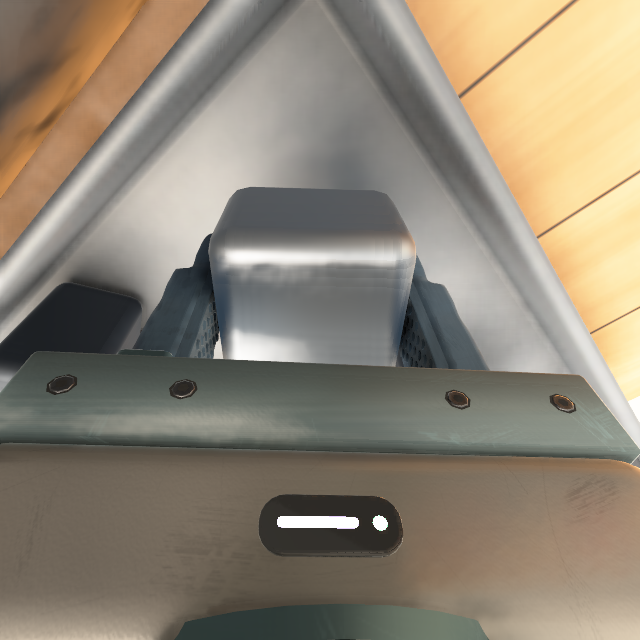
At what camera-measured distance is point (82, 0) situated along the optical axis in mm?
125

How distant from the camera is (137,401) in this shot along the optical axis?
0.068 meters

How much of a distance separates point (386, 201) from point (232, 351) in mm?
70

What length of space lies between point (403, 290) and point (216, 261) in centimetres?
5.3

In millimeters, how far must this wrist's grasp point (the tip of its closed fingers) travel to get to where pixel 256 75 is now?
94

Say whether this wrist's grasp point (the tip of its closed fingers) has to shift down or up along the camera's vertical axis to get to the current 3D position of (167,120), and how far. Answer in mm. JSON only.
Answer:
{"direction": "up", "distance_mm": 52}

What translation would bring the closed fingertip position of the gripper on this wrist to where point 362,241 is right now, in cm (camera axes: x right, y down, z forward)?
(1.5, 0.3, -5.5)

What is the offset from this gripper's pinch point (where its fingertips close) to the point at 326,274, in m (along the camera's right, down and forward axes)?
(0.006, 0.012, -0.053)

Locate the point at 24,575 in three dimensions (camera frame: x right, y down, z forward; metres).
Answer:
(-0.034, 0.029, 0.045)

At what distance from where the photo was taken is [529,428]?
0.230 ft

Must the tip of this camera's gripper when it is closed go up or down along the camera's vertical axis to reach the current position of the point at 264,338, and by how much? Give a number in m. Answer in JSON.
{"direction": "down", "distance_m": 0.030}

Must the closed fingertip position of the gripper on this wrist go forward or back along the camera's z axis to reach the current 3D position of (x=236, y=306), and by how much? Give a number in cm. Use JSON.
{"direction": "back", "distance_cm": 4.7}

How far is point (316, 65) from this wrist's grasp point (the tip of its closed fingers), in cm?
9.4

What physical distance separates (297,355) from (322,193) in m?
0.055

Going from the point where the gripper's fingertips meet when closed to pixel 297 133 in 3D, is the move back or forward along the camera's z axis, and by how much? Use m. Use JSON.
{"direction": "forward", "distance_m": 0.035}

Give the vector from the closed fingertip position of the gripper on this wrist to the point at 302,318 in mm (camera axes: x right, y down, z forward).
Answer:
(-1, 24, -44)

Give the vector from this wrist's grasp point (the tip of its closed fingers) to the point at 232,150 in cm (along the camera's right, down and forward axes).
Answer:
(-4.0, -6.2, 3.9)

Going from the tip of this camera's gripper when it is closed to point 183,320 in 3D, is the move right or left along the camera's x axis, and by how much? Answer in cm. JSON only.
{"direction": "left", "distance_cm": 3.3}

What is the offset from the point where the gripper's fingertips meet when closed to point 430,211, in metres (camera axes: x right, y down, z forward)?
(0.066, -0.037, 0.062)

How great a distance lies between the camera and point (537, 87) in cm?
19.7
